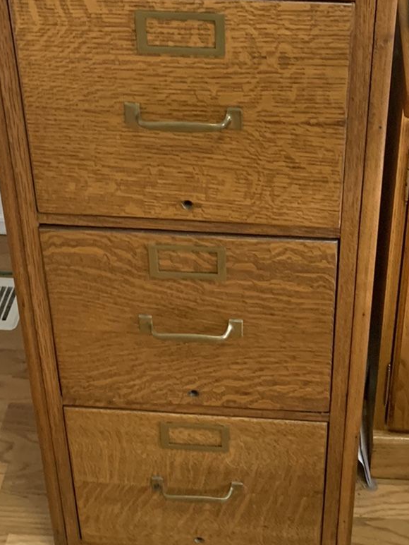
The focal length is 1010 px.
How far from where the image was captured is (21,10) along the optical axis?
39.9 inches

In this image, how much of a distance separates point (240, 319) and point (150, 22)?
15.8 inches

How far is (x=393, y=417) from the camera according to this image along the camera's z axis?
159 centimetres

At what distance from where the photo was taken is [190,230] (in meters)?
1.18

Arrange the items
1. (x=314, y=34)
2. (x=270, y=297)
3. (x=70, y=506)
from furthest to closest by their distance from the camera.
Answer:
(x=70, y=506) > (x=270, y=297) > (x=314, y=34)

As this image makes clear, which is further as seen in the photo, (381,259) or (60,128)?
(381,259)

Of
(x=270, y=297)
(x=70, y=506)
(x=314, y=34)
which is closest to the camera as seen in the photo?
(x=314, y=34)

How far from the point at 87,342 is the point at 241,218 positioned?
0.91 feet

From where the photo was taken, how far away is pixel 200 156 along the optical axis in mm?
1102

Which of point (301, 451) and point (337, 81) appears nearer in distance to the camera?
point (337, 81)

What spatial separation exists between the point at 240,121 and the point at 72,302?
13.3 inches

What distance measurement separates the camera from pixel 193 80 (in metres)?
1.04

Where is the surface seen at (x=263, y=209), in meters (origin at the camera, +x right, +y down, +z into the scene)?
(0.07, -0.07, 1.14)

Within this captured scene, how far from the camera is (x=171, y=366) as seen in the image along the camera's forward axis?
1.31 metres

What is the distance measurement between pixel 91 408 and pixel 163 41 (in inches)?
21.8

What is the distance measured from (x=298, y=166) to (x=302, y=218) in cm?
7

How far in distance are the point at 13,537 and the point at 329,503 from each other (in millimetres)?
505

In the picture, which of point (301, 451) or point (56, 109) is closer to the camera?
point (56, 109)

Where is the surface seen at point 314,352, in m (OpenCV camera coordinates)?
(0.14, 0.10, 1.27)

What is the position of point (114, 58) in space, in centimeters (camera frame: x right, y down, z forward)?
(-9, -22, 104)

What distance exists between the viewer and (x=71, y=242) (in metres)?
1.20

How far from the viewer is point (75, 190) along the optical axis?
1.15 m

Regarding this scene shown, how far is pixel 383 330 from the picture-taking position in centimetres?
150
